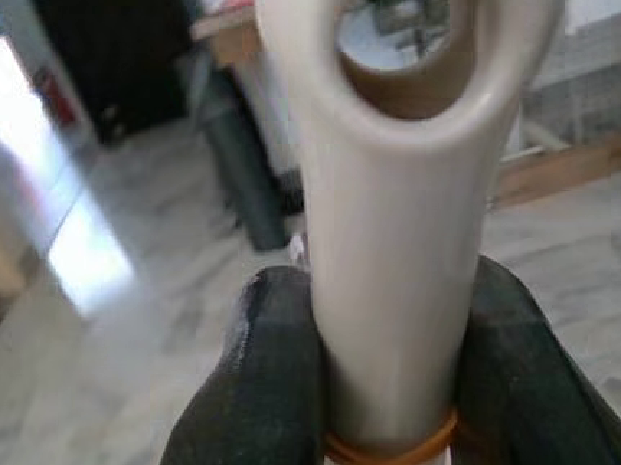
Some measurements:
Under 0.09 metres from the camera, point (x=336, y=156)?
yes
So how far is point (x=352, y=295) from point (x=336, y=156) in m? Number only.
0.017
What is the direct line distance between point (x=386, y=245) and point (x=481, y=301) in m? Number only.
0.023
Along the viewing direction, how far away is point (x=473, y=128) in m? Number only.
0.059
